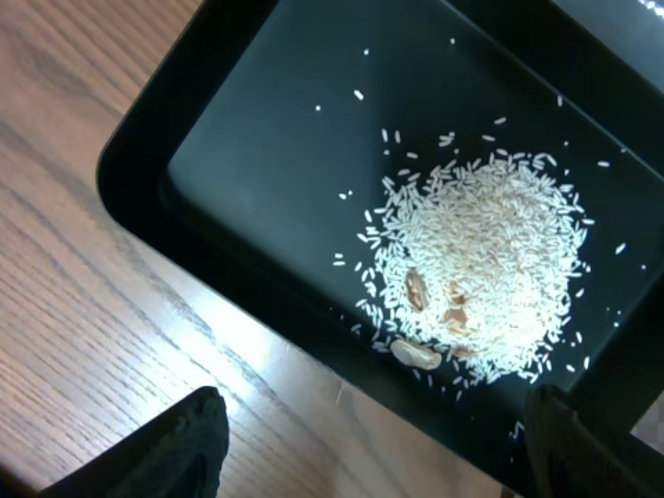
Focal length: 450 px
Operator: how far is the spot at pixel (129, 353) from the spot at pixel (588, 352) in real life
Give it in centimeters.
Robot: 25.1 centimeters
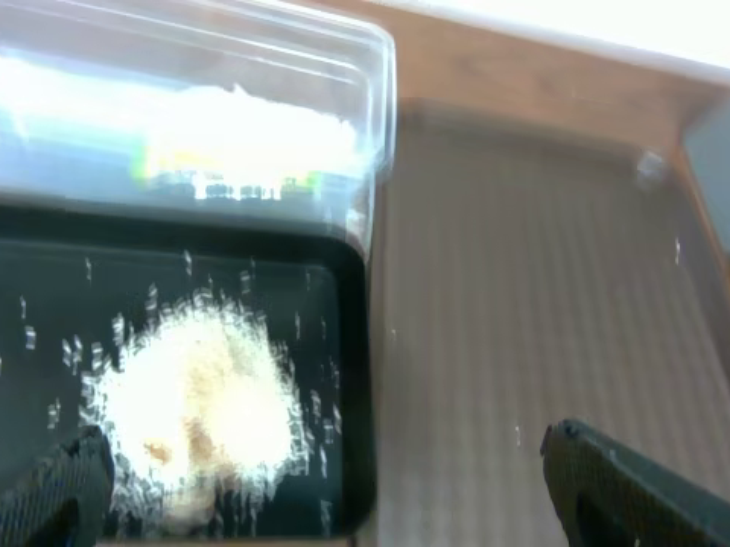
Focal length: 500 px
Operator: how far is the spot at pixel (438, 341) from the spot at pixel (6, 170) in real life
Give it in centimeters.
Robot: 31.9 centimeters
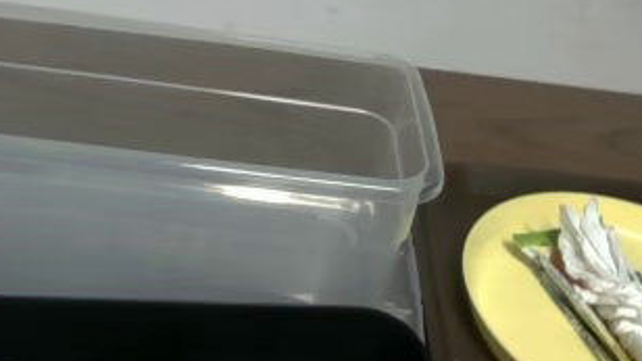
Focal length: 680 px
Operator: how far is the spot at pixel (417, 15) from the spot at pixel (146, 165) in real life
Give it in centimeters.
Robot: 38.4 centimeters
